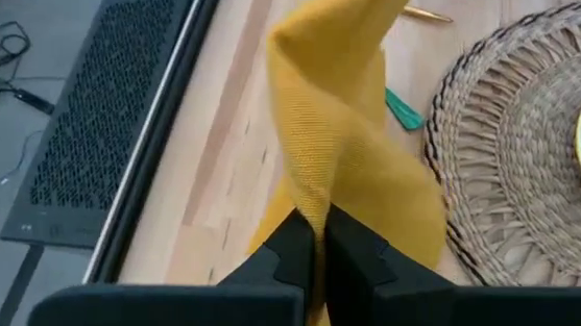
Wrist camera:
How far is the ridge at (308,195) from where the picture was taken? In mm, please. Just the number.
85
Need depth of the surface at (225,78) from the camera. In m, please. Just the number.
0.426
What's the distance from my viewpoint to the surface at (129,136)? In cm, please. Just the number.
61.2
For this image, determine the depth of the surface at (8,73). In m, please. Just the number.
1.681
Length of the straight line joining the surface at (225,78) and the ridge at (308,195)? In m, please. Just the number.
0.370
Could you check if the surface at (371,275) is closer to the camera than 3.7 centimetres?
No.
